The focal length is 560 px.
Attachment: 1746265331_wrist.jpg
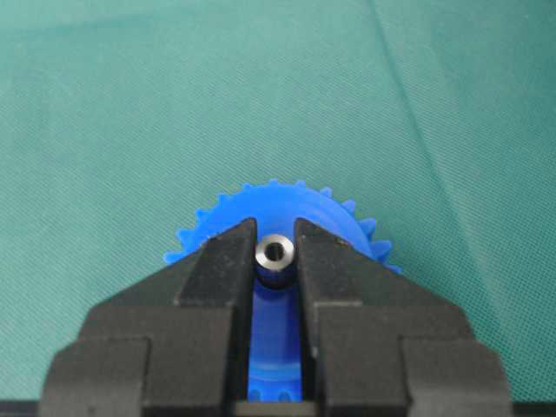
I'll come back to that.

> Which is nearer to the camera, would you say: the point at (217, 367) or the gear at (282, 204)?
The point at (217, 367), it seems.
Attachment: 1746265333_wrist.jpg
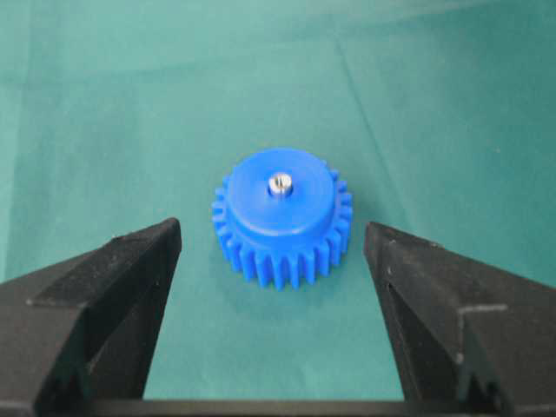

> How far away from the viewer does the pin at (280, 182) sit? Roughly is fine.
303 mm from the camera.
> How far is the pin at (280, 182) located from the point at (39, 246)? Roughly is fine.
~157 mm
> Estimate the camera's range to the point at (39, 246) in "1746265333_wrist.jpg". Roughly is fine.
Roughly 346 mm.
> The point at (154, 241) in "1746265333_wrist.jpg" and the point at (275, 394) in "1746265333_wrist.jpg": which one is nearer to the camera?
I'd say the point at (154, 241) in "1746265333_wrist.jpg".
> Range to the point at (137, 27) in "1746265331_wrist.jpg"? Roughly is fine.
Estimated at 272 mm.
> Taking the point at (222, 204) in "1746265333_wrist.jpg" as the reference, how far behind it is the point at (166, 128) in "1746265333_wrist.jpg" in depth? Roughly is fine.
72 mm behind.
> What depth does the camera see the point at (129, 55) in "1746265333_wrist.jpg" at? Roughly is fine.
I'd say 435 mm.
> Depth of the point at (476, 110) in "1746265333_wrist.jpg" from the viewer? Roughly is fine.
Depth: 387 mm.
